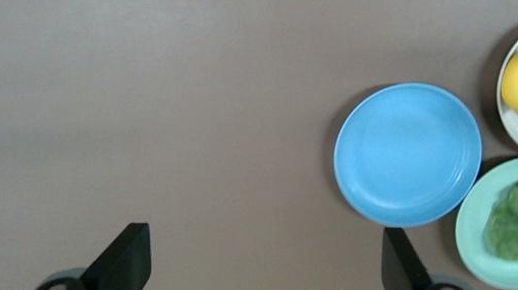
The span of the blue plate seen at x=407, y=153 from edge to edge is 7.7 inches.
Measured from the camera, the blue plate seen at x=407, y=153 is 21.4 inches away.
